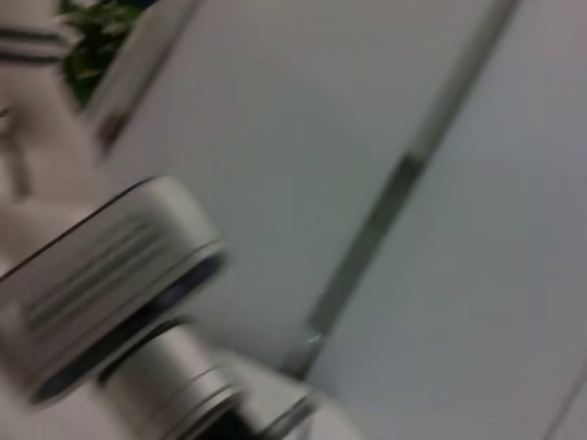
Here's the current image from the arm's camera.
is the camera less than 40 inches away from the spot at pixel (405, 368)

yes

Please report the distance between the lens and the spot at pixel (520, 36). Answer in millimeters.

738 millimeters

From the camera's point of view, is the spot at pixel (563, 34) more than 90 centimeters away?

no

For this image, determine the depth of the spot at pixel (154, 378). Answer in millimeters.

253 millimeters

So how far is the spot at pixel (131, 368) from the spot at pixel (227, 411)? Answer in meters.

0.048 meters

